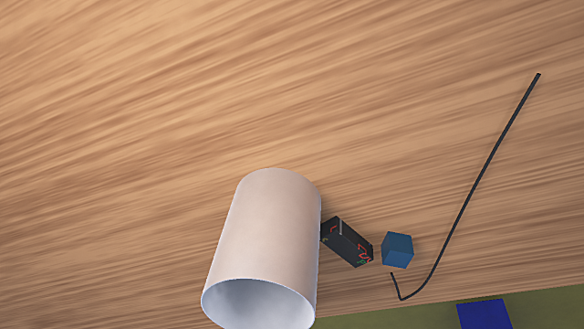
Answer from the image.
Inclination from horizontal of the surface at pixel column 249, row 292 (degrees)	90°
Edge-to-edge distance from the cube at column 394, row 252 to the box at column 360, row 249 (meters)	0.010 meters
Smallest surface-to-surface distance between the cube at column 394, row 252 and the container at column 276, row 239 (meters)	0.086 meters
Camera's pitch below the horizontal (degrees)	50°
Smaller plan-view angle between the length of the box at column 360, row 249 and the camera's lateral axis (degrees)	45°
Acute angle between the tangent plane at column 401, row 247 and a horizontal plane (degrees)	89°
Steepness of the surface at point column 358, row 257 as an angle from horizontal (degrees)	0°
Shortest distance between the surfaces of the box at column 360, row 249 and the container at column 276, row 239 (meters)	0.010 meters
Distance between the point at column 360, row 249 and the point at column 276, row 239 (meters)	0.150 meters
